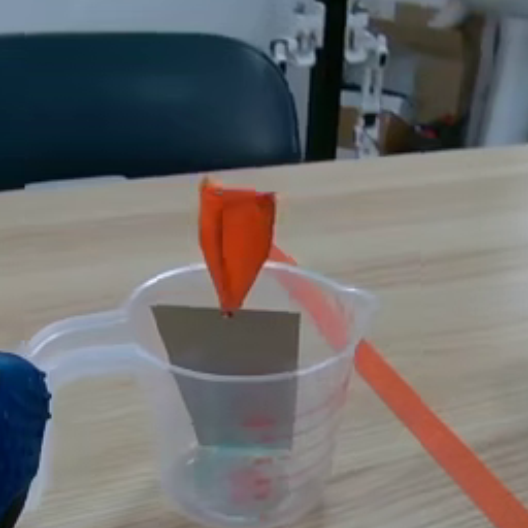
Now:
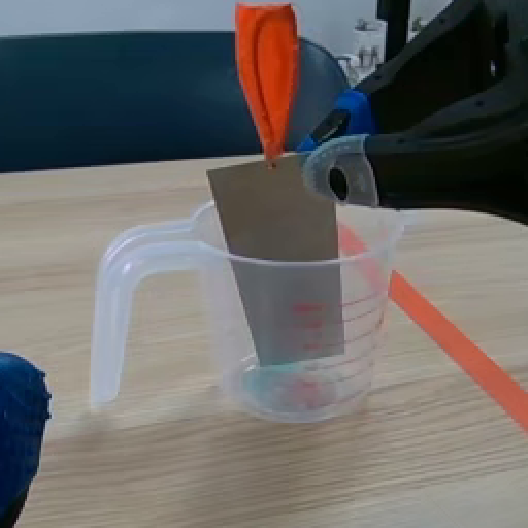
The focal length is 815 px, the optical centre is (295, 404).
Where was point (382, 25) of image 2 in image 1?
[320, 8]
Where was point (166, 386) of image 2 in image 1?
[99, 482]
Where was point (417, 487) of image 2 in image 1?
out of view
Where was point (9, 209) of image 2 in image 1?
out of view
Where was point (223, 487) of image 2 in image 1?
out of view
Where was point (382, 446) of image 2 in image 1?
out of view
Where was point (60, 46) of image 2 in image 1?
out of view
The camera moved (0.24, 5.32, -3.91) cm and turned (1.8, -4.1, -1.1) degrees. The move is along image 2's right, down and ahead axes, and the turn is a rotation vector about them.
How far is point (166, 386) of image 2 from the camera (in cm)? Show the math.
Same point in image 1: (99, 482)
Lens distortion: small
Without the rotation = (99, 482) rotated by (-1.8, 4.1, 1.1) degrees = (158, 503)
Shift in y = 503 − 386 = 117 px
Pixels from centre = 503 − 404 = 99 px
Depth = (focal length × move down − pixels from centre × move ahead) ÷ shift = (815 × 5.32 − 99 × (-3.91)) ÷ 117 = (4335.8 − (-387.09)) ÷ 117 = 4722.89 ÷ 117 = 40.4 cm
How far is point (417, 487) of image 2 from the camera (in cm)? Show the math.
Same point in image 1: out of view, so can't triangulate
Depth by eye ≈ 34.2 cm
